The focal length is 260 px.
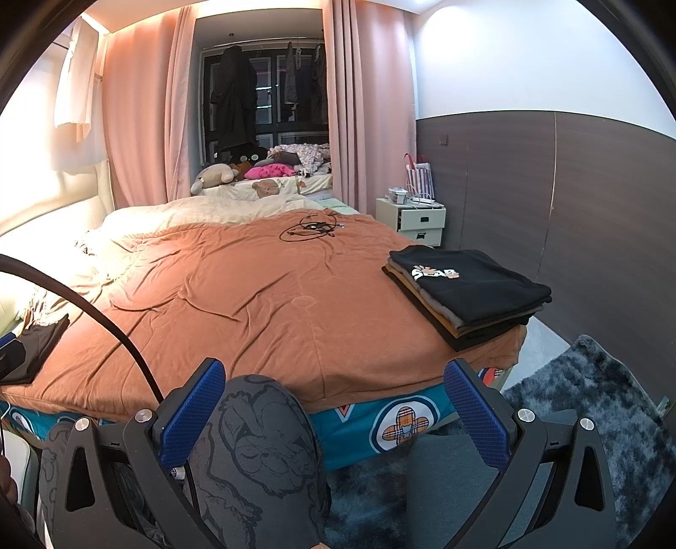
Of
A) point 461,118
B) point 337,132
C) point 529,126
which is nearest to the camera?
point 529,126

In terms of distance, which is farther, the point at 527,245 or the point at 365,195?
the point at 365,195

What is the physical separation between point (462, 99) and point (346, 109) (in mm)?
1018

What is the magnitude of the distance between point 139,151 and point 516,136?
268.1 cm

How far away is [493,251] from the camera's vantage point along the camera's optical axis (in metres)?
1.464

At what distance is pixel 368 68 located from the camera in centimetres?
185.5

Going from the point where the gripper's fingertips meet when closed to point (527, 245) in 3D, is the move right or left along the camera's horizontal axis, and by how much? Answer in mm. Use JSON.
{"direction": "right", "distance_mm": 1056}

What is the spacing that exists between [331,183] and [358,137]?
48.4 cm

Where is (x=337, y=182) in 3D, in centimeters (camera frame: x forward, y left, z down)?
(223.1, -0.2, -90.0)

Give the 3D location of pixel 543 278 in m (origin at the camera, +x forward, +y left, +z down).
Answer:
(1.145, -1.115, -0.043)

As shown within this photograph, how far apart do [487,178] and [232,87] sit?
7.999 feet

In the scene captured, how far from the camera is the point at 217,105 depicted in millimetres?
1940

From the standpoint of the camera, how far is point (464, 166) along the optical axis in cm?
152.0

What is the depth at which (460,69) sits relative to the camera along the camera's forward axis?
1.234m

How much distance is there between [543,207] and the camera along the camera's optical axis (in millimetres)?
1054

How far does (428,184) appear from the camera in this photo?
75.44 inches

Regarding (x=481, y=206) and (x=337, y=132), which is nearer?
(x=481, y=206)

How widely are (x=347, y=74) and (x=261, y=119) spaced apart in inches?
50.21

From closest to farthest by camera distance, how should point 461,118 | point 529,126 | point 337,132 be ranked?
1. point 529,126
2. point 461,118
3. point 337,132

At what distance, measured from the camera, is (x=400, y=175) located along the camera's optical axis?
2196 mm

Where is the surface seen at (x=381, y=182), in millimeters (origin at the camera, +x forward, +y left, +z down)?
(2300, -401, -937)

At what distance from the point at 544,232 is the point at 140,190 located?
2.853 m

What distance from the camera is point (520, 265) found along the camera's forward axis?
128.3 centimetres

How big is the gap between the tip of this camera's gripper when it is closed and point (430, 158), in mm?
2081

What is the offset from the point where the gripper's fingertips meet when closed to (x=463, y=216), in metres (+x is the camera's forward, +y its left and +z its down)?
(1.516, -0.854, -0.511)
